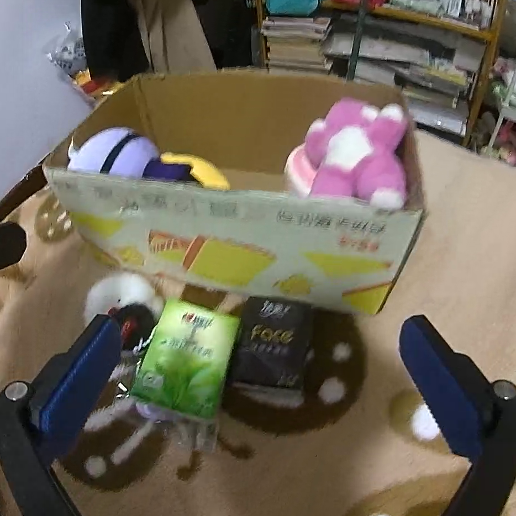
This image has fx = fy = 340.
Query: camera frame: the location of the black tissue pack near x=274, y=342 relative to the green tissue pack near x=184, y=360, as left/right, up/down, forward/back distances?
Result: 2.2 in to the right; 0.3 in up; 0.7 in forward.
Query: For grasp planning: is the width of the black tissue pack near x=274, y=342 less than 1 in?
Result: No.
